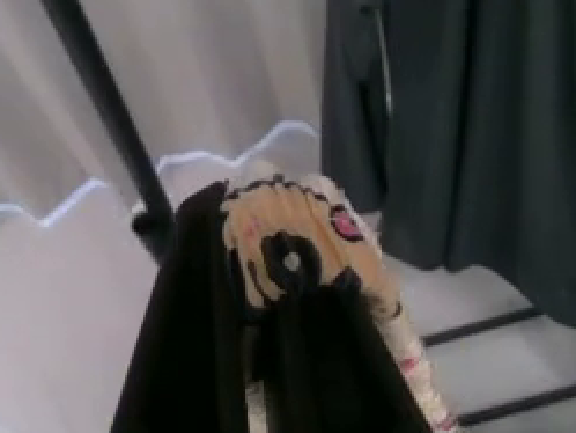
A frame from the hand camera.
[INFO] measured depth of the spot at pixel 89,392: 4.4 ft.
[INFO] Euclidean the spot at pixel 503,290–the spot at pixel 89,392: 2.5 ft.
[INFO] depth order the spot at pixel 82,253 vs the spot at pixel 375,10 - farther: The spot at pixel 82,253.
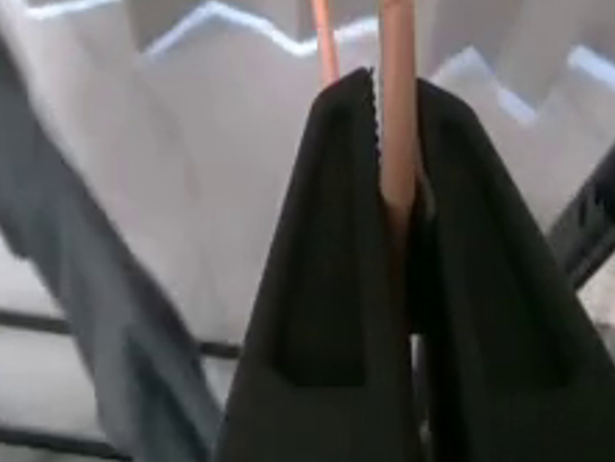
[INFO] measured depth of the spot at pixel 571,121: 4.4 ft.
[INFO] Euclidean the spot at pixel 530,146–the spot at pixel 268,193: 1.3 ft.
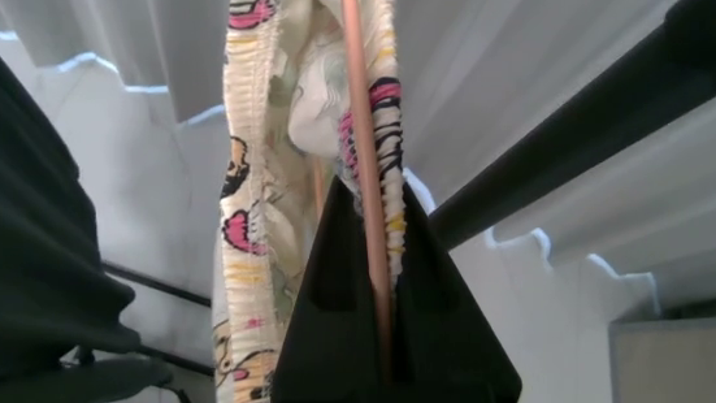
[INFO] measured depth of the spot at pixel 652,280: 4.6 ft.
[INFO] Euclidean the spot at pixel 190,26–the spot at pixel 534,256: 3.8 ft.
